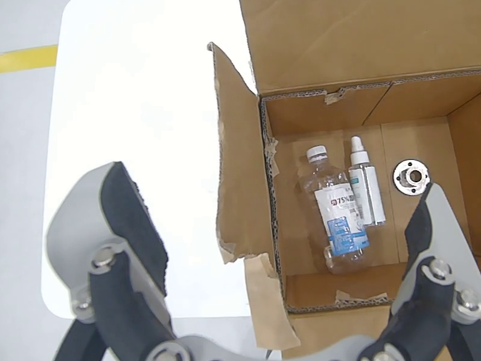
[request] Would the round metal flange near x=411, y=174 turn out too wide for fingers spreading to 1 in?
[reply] Yes.
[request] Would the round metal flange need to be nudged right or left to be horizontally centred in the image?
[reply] Left.
